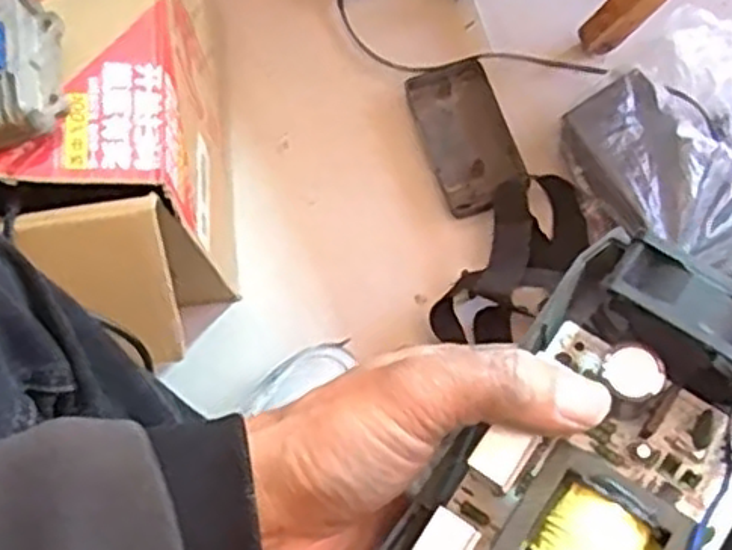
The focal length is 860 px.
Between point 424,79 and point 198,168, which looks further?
point 424,79

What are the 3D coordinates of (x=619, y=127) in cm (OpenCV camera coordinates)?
(22.2, -12.9, 74.8)

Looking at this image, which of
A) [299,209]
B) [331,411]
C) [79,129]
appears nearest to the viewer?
[331,411]

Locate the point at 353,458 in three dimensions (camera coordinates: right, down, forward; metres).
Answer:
(-0.004, 0.059, 0.278)

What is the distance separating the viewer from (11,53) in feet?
1.741

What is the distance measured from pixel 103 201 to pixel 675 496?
406 millimetres

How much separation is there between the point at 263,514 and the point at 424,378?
0.070 meters

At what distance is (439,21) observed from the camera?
0.898 metres

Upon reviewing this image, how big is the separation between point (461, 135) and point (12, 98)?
1.476ft

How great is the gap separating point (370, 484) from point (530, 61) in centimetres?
66.9

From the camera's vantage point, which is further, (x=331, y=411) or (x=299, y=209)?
(x=299, y=209)

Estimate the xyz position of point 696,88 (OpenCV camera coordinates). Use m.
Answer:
(0.305, -0.172, 0.784)

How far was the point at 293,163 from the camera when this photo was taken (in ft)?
2.847

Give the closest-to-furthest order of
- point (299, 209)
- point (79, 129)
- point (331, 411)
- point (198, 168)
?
point (331, 411), point (79, 129), point (198, 168), point (299, 209)

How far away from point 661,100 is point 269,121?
380 mm

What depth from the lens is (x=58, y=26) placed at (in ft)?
1.835

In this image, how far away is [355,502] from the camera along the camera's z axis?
11.15 inches

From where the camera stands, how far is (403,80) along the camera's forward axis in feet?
2.910

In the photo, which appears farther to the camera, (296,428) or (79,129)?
(79,129)

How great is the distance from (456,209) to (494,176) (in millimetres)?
48

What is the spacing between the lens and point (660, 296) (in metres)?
0.287

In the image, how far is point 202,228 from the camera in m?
0.698

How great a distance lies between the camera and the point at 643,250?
29.3 centimetres
